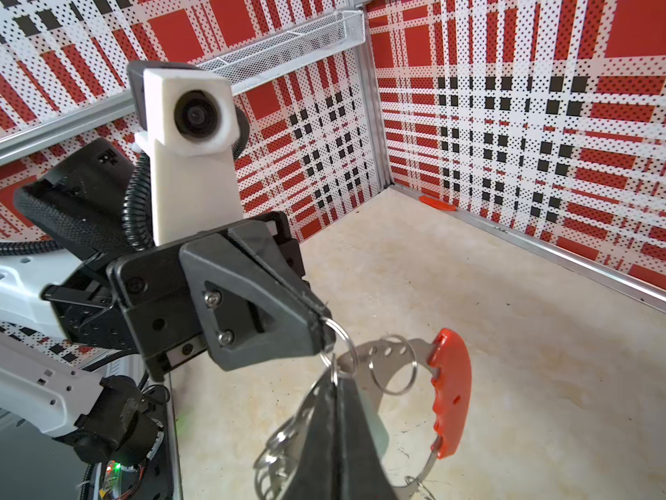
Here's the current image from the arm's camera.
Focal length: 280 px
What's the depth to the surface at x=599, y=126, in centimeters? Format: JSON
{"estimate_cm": 41.6}
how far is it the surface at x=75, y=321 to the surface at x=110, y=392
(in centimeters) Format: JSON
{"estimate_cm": 23.1}
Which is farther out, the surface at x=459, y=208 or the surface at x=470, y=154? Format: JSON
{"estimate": "surface at x=459, y=208"}
